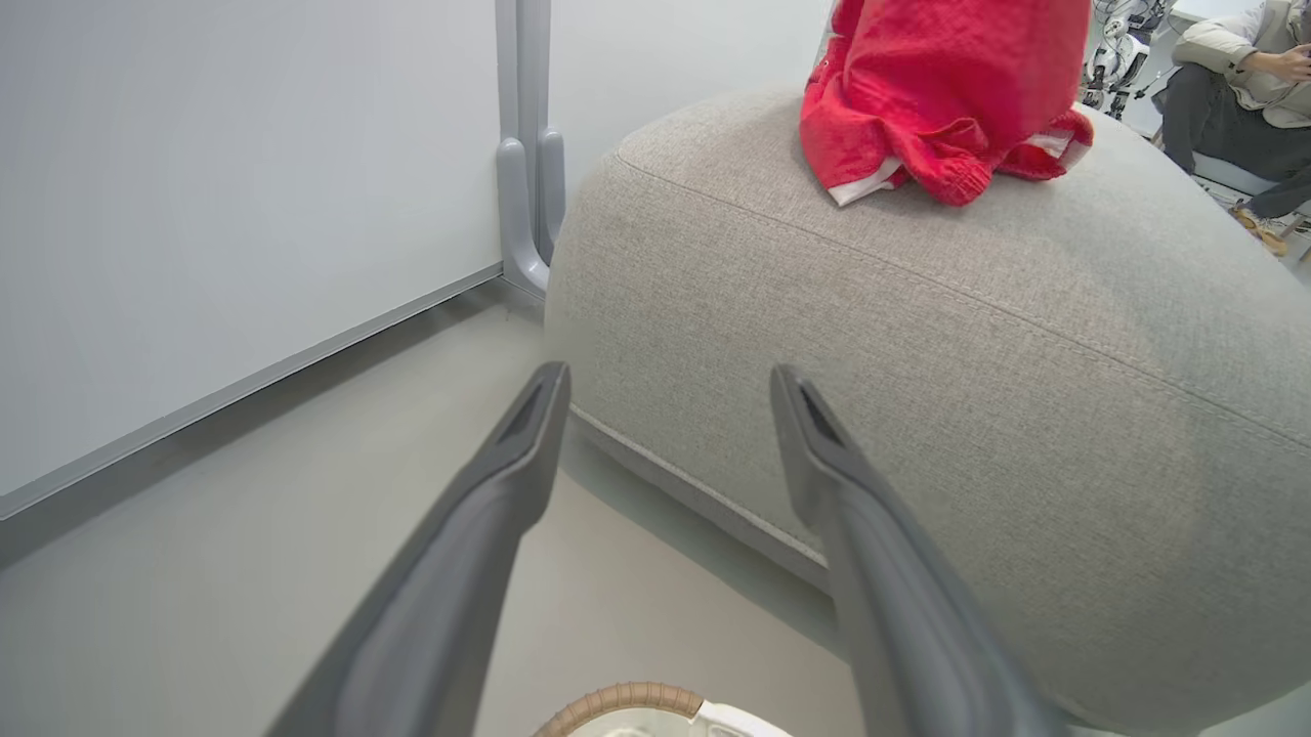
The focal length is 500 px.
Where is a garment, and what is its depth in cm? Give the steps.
Location: (944, 80)
Endpoints: (804, 102), (1071, 102)
Span in the image = 1071 - 804 = 267 px
Actual span ~ 15.2 cm
Depth = focal length * actual span / span in the image = 500 * 15.2 / 267 = 28.5 cm
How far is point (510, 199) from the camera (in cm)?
61.8
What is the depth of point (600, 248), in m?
0.35
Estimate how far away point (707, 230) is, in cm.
31.2
